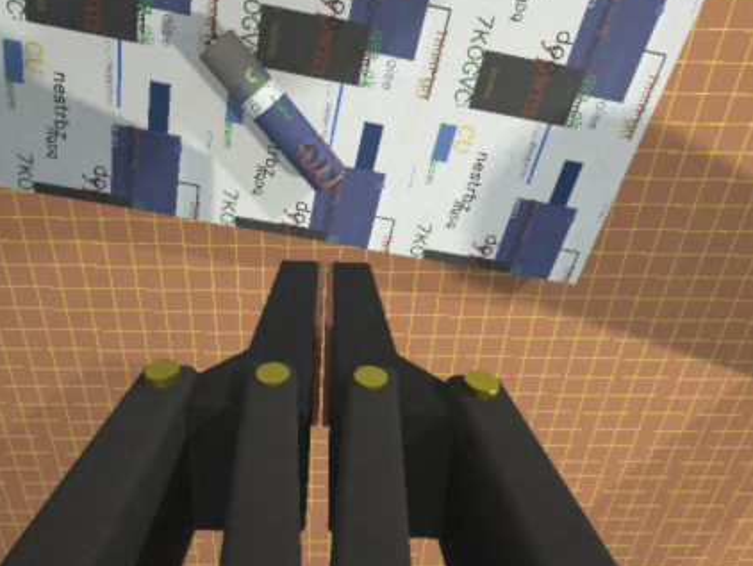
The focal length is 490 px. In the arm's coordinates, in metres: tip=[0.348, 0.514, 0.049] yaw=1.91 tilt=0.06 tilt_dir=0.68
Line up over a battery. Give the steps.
Battery: pixel (272, 109)
Going straight down, the gripper lands at: (324, 227)
Error right in the picture ≈ -0.014 m
Error up in the picture ≈ 0.040 m
Picture right, in the arm's axes = (cos(yaw), sin(yaw)) = (cos(1.91), sin(1.91)) = (-0.333, 0.943)
Picture up, in the arm's axes = (-sin(yaw), cos(yaw)) = (-0.943, -0.333)
Move = error right × picture right + error up × picture up = -0.014 × (-0.333, 0.943) + 0.040 × (-0.943, -0.333) = (-0.033, -0.027) m
Target = tip + move = (0.348, 0.514) + (-0.033, -0.027) = (0.315, 0.487) m
Length of the move = √((-0.033)² + (-0.027)²) = 0.043 m
Already lined up (within 0.02 m)? 0.043 ≥ 0.02, so no
